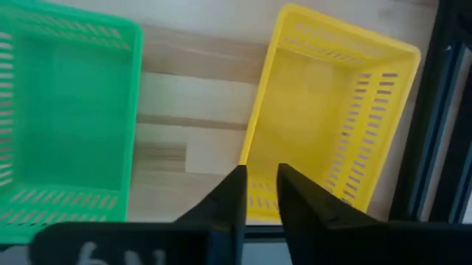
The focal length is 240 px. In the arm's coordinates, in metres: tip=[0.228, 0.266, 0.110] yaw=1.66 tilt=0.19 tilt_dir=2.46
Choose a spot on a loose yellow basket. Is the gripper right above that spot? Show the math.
Loose yellow basket: at (324, 132)
Going straight down, the gripper lands at: (234, 125)
Gap right in the picture ≈ 0.093 m
Gap up in the picture ≈ -0.011 m
Picture right, in the arm's axes = (cos(yaw), sin(yaw)) = (cos(1.66), sin(1.66)) = (-0.089, 0.996)
Picture up, in the arm's axes = (-sin(yaw), cos(yaw)) = (-0.996, -0.089)
Move = gap right × picture right + gap up × picture up = 0.093 × (-0.089, 0.996) + (-0.011) × (-0.996, -0.089) = (0.003, 0.094) m
New position = tip + move = (0.228, 0.266) + (0.003, 0.094) = (0.231, 0.360) m
Length of the move = √(0.003² + 0.094²) = 0.094 m
Lined up (within 0.02 m)? 0.094 ≥ 0.02, so no
